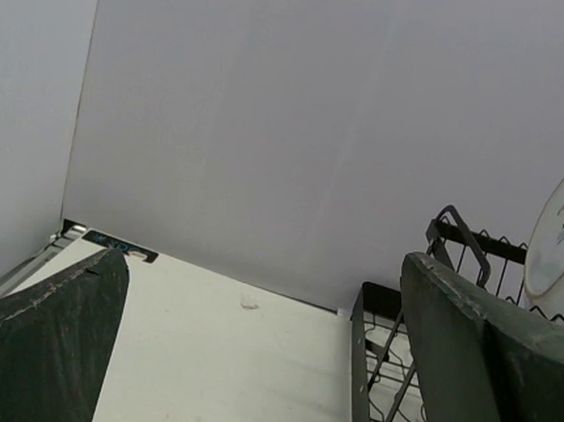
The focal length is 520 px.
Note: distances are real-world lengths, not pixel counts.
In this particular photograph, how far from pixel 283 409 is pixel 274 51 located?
0.448 m

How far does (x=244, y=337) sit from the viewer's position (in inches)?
26.05

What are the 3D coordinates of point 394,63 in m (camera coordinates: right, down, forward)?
(0.149, -0.196, 0.679)

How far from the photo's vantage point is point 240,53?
2.264 ft

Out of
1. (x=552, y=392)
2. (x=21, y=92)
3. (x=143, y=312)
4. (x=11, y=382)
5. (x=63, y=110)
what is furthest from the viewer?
(x=63, y=110)

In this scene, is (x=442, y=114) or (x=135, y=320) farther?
(x=442, y=114)

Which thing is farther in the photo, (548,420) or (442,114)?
(442,114)

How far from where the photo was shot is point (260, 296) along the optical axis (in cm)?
76.1

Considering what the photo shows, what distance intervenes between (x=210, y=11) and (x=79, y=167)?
0.304 m

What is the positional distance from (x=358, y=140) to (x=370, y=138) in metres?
0.017

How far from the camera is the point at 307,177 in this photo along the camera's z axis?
2.452 feet

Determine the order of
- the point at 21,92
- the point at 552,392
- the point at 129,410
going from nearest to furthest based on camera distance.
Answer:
the point at 552,392
the point at 129,410
the point at 21,92

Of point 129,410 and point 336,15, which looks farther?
point 336,15

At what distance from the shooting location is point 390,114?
0.704 metres

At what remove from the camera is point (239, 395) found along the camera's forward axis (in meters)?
0.569

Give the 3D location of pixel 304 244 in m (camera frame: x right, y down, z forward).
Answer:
(0.035, 0.051, 0.787)

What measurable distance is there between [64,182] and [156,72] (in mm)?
225

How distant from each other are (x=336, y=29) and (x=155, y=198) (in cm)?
35.9

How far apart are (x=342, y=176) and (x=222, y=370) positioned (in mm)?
317

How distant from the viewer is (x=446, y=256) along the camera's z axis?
477 mm

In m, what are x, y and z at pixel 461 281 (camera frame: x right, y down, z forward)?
(0.040, 0.016, 0.115)

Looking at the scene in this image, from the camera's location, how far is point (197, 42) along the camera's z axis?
689 mm

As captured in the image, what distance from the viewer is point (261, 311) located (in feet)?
2.384
